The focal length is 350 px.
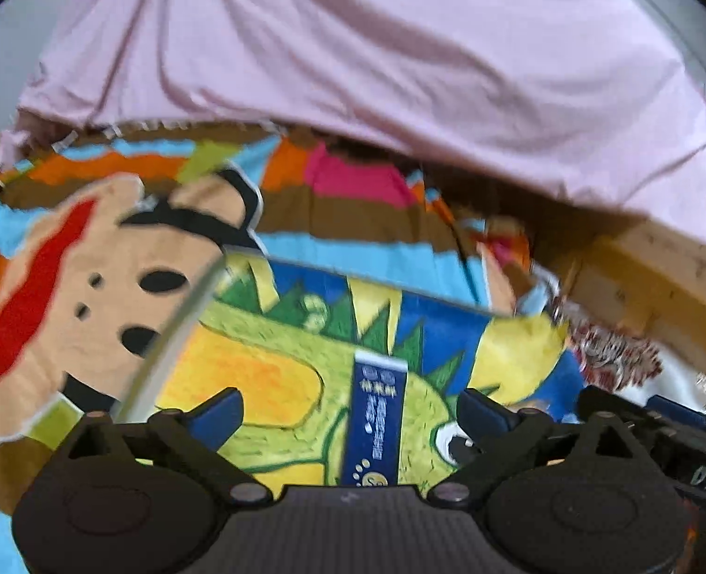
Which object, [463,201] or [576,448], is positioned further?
[463,201]

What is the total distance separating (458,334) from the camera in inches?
12.79

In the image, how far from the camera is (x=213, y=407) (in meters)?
0.109

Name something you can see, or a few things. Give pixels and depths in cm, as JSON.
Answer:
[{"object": "blue sachet", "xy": [377, 418], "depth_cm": 23.3}, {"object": "pink sheet", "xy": [395, 77], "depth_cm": 42.5}, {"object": "bright cartoon blanket", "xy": [115, 287], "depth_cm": 25.3}, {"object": "tray", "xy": [171, 343], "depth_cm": 23.2}]

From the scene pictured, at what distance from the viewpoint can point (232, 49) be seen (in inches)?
17.59

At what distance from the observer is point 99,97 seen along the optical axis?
45.1cm

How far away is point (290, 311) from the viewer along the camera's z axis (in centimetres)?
30.5

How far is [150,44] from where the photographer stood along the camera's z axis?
0.453 meters

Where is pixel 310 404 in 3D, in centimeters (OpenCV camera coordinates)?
(-3.1, 8.5, 23.8)

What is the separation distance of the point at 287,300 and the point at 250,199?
130 mm

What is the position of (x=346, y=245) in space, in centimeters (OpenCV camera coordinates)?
(-0.6, -4.2, 35.3)

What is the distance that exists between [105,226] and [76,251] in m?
0.039

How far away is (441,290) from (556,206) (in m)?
0.404

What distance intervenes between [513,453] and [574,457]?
0.016 meters

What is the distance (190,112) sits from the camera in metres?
0.429

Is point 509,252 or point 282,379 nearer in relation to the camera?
point 282,379

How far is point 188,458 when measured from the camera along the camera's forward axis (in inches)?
2.63

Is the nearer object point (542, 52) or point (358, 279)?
point (358, 279)
